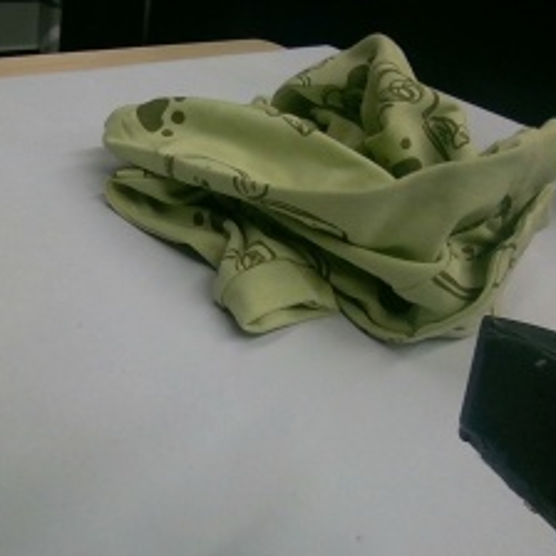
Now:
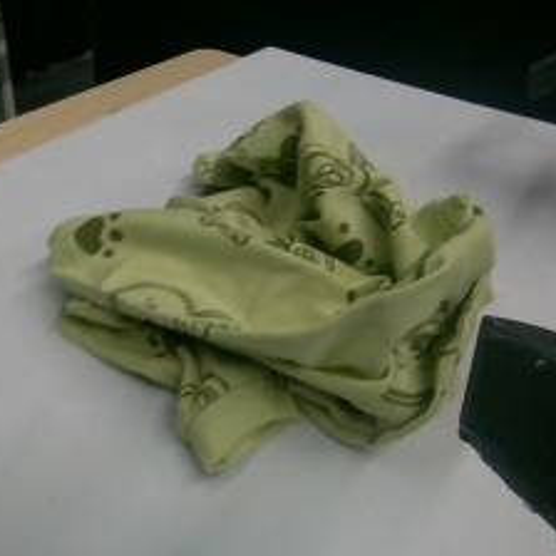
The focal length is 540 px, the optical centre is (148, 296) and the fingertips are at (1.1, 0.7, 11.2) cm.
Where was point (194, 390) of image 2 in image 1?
[239, 254]
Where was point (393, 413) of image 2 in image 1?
[439, 301]
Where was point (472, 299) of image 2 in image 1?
[535, 205]
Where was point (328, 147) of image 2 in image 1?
[400, 69]
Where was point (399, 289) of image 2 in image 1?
[471, 160]
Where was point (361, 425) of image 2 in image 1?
[398, 323]
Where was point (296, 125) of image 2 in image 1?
[368, 56]
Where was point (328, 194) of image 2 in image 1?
[396, 107]
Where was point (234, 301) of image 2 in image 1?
[288, 185]
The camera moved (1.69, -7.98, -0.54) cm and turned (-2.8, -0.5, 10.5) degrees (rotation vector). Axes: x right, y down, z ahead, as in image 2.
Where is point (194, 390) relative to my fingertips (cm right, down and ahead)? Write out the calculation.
In image 1: (239, 254)
Lens distortion: small
With the camera's turn undone = (239, 254) rotated by (2.8, 0.5, -10.5) degrees = (233, 211)
Disparity in y = 211 - 390 = -179 px
Pixels from centre = 211 - 296 = -85 px
Depth = (focal length × move down - pixels from centre × move ahead) / disparity = (540 × (-7.98) - (-85) × (-0.54)) / (-179) = (-4309.2 - 45.9) / (-179) = -4355.1 / (-179) = 24.3 cm
Right of the camera = (x - centre x) × depth / focal length = (194 - 148) × 24.3 / 540 = 2.1 cm
Down from the camera = (y - centre y) × depth / focal length = (390 - 296) × 24.3 / 540 = 4.2 cm
Offset = (right, down, depth) - fingertips = (2.1, 4.2, 24.3) - (1.1, 0.7, 11.2) = (1.0, 3.5, 13.1) cm
Would the fingertips close on that exact spot? no
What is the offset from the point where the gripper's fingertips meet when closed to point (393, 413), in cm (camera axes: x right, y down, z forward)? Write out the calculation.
In image 1: (439, 301)
Lens distortion: small
With the camera's turn undone = (439, 301) rotated by (2.8, 0.5, -10.5) degrees = (440, 221)
Disparity in y = 221 - 413 = -192 px
Pixels from centre = 221 - 296 = -75 px
Depth = (focal length × move down - pixels from centre × move ahead) / disparity = (540 × (-7.98) - (-75) × (-0.54)) / (-192) = (-4309.2 - 40.5) / (-192) = -4349.7 / (-192) = 22.7 cm
Right of the camera = (x - centre x) × depth / focal length = (393 - 148) × 22.7 / 540 = 10.3 cm
Down from the camera = (y - centre y) × depth / focal length = (413 - 296) × 22.7 / 540 = 4.9 cm
Offset = (right, down, depth) - fingertips = (10.3, 4.9, 22.7) - (1.1, 0.7, 11.2) = (9.2, 4.2, 11.5) cm
Would the fingertips close on that exact spot? no
